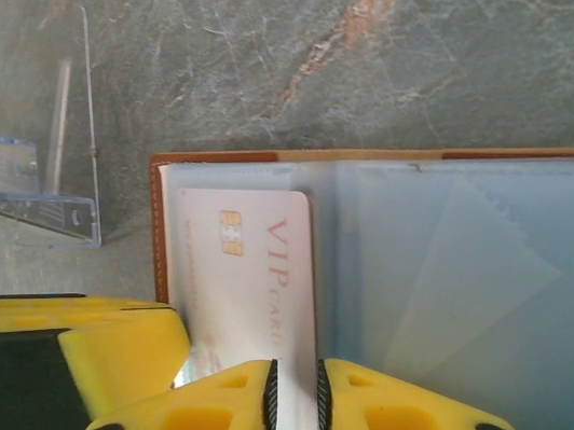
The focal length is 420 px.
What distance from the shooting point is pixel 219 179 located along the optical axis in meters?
0.110

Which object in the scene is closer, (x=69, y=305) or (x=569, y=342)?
(x=569, y=342)

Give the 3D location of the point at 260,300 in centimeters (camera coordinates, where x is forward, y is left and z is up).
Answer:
(10.5, 0.7, -2.1)

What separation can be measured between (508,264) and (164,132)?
0.376 ft

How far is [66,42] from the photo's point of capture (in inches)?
7.31

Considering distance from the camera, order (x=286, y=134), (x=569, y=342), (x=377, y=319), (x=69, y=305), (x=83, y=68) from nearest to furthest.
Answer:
(x=569, y=342) < (x=377, y=319) < (x=286, y=134) < (x=69, y=305) < (x=83, y=68)

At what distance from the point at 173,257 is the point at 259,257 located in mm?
40

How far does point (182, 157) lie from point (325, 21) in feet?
0.195

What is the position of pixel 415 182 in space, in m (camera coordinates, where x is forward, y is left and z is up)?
(0.078, -0.024, 0.006)

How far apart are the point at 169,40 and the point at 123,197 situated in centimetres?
6.6

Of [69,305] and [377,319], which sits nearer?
[377,319]

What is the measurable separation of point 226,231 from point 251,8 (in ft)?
0.191

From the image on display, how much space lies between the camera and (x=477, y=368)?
0.074 m

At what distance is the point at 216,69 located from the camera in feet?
0.400

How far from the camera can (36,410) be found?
9.3 centimetres

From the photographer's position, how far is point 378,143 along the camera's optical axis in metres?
0.090

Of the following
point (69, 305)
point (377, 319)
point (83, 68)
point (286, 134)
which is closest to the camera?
point (377, 319)

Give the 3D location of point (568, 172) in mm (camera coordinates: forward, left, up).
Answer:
(62, -43, 6)

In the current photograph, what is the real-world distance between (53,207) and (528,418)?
181 millimetres

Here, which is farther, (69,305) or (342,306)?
(69,305)

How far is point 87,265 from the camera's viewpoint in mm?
204

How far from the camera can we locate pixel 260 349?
10.7 cm

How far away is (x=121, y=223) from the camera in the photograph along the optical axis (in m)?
0.174
